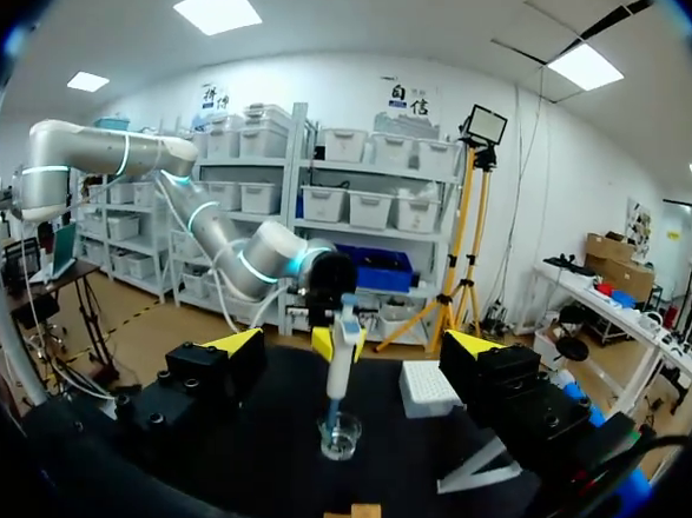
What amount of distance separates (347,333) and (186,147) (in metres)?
0.608

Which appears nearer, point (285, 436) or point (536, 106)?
point (285, 436)

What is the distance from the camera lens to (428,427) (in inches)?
15.59

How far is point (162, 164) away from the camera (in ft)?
1.482

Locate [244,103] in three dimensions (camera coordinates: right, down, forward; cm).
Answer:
(-103.6, -154.0, 198.1)

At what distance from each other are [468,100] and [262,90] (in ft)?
6.616

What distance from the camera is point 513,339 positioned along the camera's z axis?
78.61 inches

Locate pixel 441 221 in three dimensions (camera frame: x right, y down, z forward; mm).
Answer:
(803, -308, 1972)

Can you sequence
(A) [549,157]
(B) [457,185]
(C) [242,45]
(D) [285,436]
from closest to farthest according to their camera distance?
(D) [285,436] < (B) [457,185] < (C) [242,45] < (A) [549,157]

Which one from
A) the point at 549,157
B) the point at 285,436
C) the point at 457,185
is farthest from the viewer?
the point at 549,157

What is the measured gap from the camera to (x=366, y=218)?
158.6 centimetres

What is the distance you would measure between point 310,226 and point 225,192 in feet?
2.535

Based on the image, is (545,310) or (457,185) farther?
(545,310)

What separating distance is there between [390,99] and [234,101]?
5.162 ft

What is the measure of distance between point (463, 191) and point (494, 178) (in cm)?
90.0

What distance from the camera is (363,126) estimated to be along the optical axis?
1.965 metres

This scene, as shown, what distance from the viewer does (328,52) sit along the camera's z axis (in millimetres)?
1795

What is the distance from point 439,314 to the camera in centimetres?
166.1

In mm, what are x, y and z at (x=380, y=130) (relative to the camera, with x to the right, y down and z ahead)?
(292, -1123, 1950)

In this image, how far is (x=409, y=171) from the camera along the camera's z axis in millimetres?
1522

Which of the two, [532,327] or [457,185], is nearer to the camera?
[457,185]

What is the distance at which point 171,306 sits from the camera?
1984mm

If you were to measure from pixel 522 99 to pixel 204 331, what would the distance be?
376.4 cm
